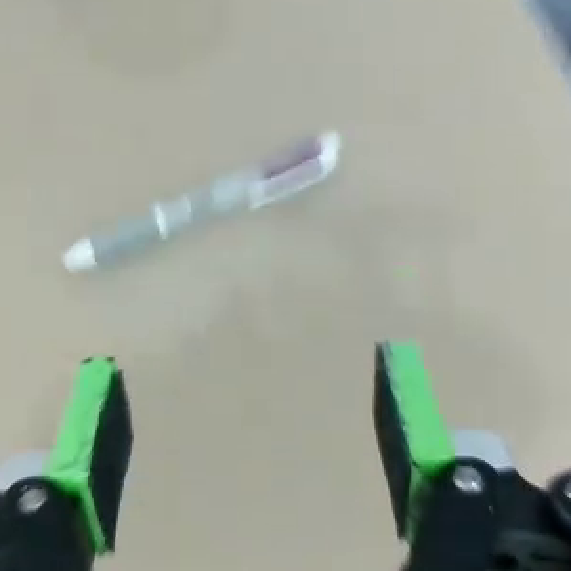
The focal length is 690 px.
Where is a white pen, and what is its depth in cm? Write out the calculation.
Pixel: (251, 188)
Edges: (66, 265), (339, 151)
Size in the image = √((339 - 66)² + (265 - 151)²) = 296 px
Physical size ≈ 14.4 cm
Depth = focal length · physical size / size in the image = 690 · 14.4 / 296 = 33.6 cm
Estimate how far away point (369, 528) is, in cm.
32.6
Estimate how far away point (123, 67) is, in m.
0.34
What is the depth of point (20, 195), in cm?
34.0
